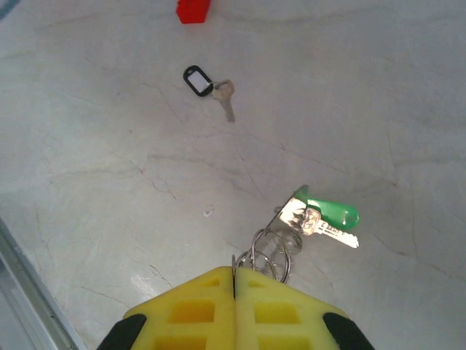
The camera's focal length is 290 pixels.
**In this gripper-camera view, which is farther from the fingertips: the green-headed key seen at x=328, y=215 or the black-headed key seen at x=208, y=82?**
The black-headed key

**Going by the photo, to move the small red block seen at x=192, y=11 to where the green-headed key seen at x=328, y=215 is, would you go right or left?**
Right

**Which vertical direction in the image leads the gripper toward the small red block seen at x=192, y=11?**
Up

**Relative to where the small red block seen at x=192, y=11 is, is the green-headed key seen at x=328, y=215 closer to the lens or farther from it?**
Closer

